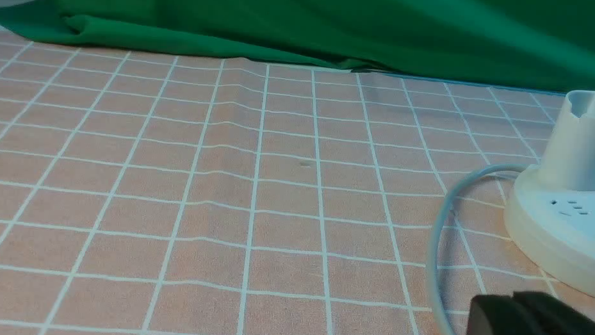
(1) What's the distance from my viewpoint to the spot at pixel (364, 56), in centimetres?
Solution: 63.7 cm
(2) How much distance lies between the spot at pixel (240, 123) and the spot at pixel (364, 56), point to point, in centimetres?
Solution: 19.9 cm
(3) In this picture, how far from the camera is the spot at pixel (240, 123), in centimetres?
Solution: 50.2 cm
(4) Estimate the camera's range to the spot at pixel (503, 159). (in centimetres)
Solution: 50.3 cm
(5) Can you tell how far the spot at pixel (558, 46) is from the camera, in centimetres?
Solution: 62.5 cm
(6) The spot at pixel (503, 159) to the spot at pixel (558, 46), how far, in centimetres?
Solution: 19.8 cm
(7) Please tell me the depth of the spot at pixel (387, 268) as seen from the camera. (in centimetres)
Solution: 35.9 cm
